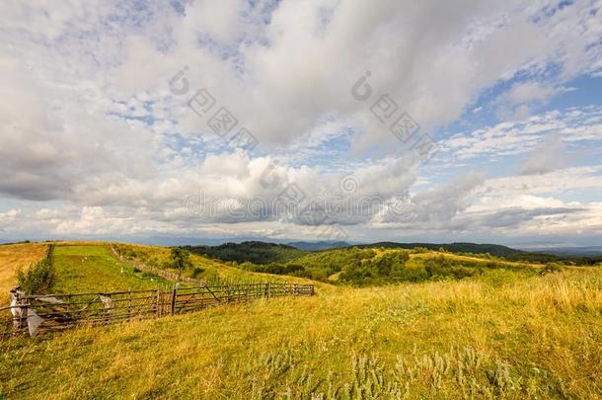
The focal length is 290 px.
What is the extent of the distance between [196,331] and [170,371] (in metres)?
5.19

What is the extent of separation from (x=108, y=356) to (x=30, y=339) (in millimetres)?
5804

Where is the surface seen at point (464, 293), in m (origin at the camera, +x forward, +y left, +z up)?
(11.98, -6.70, -3.85)

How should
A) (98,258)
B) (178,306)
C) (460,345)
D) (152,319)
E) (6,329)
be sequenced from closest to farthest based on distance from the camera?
(460,345), (6,329), (152,319), (178,306), (98,258)

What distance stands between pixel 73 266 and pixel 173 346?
5221 cm

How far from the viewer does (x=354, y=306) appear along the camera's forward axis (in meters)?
15.1

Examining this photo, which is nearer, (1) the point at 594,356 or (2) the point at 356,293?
(1) the point at 594,356

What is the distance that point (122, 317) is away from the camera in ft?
55.6

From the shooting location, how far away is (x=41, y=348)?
1130 centimetres

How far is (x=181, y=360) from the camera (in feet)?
29.1

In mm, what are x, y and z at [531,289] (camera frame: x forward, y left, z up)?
(10961, -8652, -3372)

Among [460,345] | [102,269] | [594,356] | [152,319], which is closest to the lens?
[594,356]

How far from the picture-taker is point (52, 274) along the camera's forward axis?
34.3m

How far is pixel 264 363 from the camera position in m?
7.88

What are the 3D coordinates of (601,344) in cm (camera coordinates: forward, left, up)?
(635, -654, -313)

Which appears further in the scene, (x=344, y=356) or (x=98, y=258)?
(x=98, y=258)

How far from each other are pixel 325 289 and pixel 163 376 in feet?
137

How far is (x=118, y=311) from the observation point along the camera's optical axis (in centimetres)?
1797

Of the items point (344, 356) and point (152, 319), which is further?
point (152, 319)

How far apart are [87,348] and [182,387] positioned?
6.73 meters

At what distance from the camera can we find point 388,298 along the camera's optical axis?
49.7 ft

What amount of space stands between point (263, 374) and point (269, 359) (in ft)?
3.73

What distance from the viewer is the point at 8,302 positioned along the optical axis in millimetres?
20641
